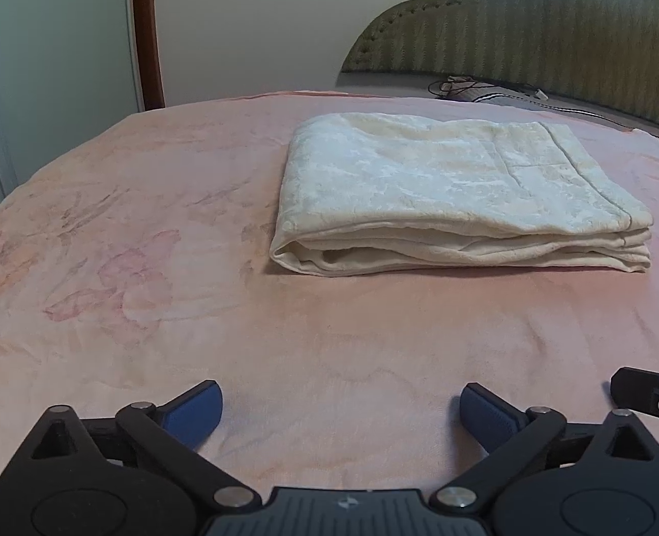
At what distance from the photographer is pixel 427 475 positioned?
115 mm

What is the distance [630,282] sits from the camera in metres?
0.199

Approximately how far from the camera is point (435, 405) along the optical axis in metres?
0.139

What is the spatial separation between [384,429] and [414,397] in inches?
0.76

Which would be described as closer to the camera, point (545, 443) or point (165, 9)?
point (545, 443)

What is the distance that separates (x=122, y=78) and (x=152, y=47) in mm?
302

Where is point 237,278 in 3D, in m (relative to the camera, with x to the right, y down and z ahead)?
(-0.051, 0.005, 0.206)

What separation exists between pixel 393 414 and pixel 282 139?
0.343 m

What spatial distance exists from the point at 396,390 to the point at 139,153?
1.276 ft

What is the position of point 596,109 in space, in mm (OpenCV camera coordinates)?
(1080, -680, 1169)

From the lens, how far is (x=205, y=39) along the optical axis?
120.3 centimetres

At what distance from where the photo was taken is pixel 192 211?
0.884ft

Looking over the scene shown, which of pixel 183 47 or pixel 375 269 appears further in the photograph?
pixel 183 47

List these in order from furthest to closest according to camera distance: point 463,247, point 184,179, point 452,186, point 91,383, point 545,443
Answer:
point 184,179
point 452,186
point 463,247
point 91,383
point 545,443

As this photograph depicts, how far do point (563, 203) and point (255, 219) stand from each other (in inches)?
8.56

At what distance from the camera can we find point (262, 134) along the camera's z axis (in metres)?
0.420

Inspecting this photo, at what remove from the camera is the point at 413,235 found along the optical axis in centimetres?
19.5

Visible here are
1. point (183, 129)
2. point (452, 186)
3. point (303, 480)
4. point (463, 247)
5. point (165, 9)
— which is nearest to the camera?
point (303, 480)

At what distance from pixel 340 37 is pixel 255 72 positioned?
0.344m

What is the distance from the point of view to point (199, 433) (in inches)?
4.52

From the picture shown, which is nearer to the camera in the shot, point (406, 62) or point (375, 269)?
point (375, 269)

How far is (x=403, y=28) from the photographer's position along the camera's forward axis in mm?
1151

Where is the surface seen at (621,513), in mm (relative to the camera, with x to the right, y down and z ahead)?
(50, 42, 40)
